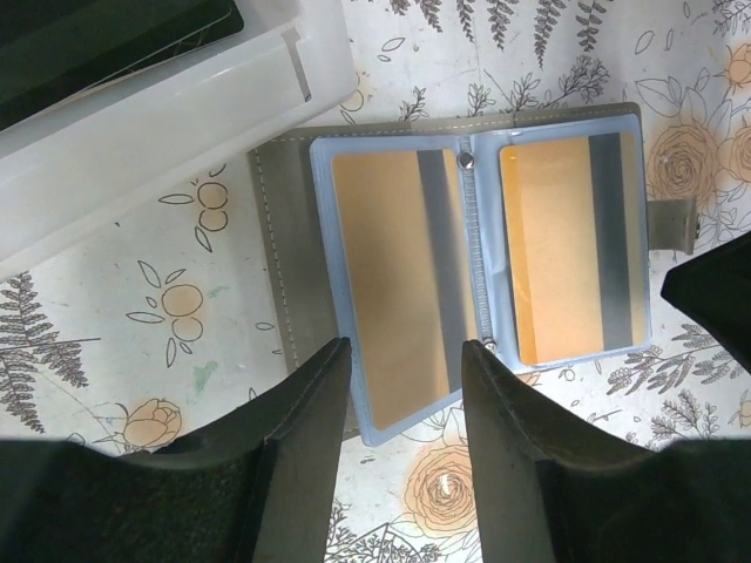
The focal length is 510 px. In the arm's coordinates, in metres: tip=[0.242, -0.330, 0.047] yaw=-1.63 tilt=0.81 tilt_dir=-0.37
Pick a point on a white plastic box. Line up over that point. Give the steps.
White plastic box: pixel (15, 192)
Spot straight below the gripper: (394, 339)
Offset right in the picture ~ -0.096 m
Offset up in the picture ~ 0.042 m
Picture right, in the arm's axes = (cos(yaw), sin(yaw)) = (cos(-1.63), sin(-1.63)) = (-0.059, -0.998)
Picture up, in the arm's axes = (-sin(yaw), cos(yaw)) = (0.998, -0.059)
Move = offset right * picture right + offset up * picture up = -0.096 * (-0.059, -0.998) + 0.042 * (0.998, -0.059) = (0.048, 0.093) m
Target = tip + move = (0.242, -0.330) + (0.048, 0.093) = (0.290, -0.237) m
Length of the move = sqrt(0.048**2 + 0.093**2) = 0.105 m
Lined up before moving (within 0.02 m)? 0.105 >= 0.02, so no
